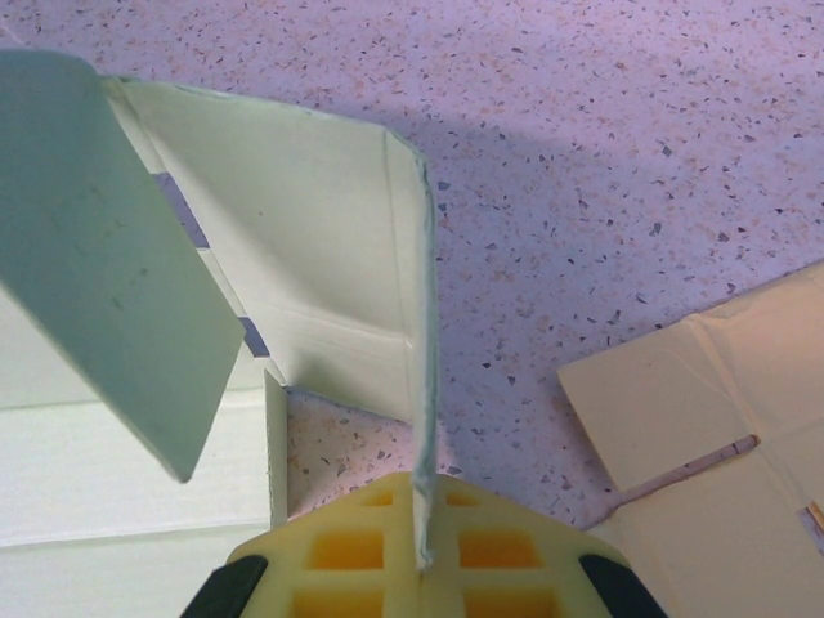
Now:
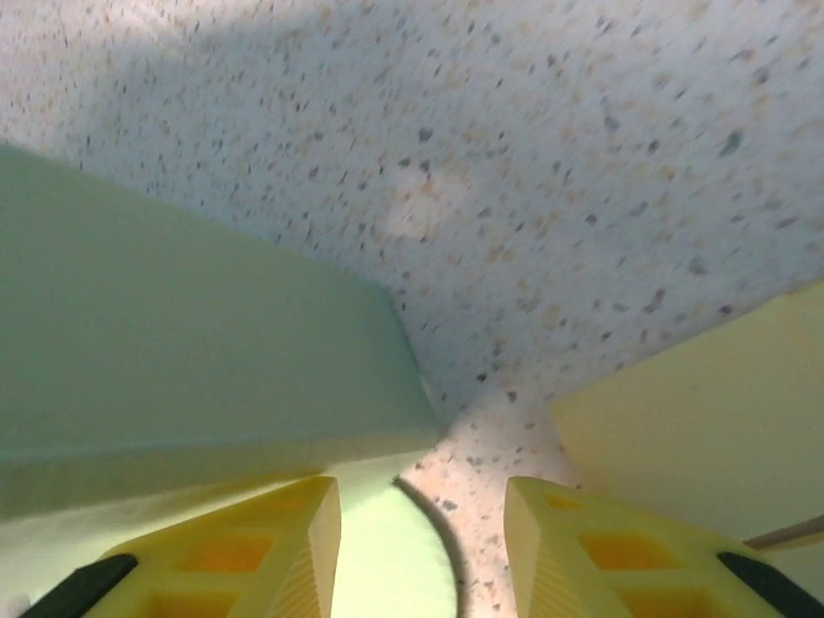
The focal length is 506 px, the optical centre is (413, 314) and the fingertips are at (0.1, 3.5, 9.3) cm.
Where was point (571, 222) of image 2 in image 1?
[555, 261]
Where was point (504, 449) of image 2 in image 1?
[505, 421]
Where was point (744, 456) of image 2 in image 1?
[677, 414]
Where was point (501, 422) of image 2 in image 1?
[502, 400]
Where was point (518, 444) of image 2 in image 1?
[516, 417]
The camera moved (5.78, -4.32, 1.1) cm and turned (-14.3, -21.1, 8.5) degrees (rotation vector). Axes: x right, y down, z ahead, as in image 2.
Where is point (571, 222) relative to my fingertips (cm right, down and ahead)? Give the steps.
In image 1: (555, 261)
Lens distortion: small
With the camera's turn undone = (555, 261) rotated by (14.3, 21.1, -8.5) degrees = (789, 56)
Parallax in x = 789 - 571 = 218 px
Pixels from centre = 789 - 413 = 376 px
Depth = (focal length · move right - pixels from centre · move ahead) / parallax = (506 · 5.78 - 376 · 1.1) / 218 = (2924.68 - 413.6) / 218 = 2511.08 / 218 = 11.5 cm
Right of the camera = (x - centre x) · depth / focal length = (571 - 413) · 11.5 / 506 = 3.6 cm
Down from the camera = (y - centre y) · depth / focal length = (222 - 314) · 11.5 / 506 = -2.1 cm
Offset = (right, down, depth) - fingertips = (3.6, -2.1, 11.5) - (0.1, 3.5, 9.3) = (3.5, -5.6, 2.2) cm
Between the fingers? no
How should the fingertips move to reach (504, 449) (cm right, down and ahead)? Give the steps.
In image 1: (505, 421)
Lens distortion: small
With the camera's turn undone = (505, 421) rotated by (14.3, 21.1, -8.5) degrees = (726, 267)
Parallax in x = 726 - 504 = 222 px
Pixels from centre = 726 - 413 = 313 px
Depth = (focal length · move right - pixels from centre · move ahead) / parallax = (506 · 5.78 - 313 · 1.1) / 222 = (2924.68 - 344.3) / 222 = 2580.38 / 222 = 11.6 cm
Right of the camera = (x - centre x) · depth / focal length = (504 - 413) · 11.6 / 506 = 2.1 cm
Down from the camera = (y - centre y) · depth / focal length = (449 - 314) · 11.6 / 506 = 3.1 cm
Offset = (right, down, depth) - fingertips = (2.1, 3.1, 11.6) - (0.1, 3.5, 9.3) = (2.0, -0.4, 2.3) cm
Between the fingers? no
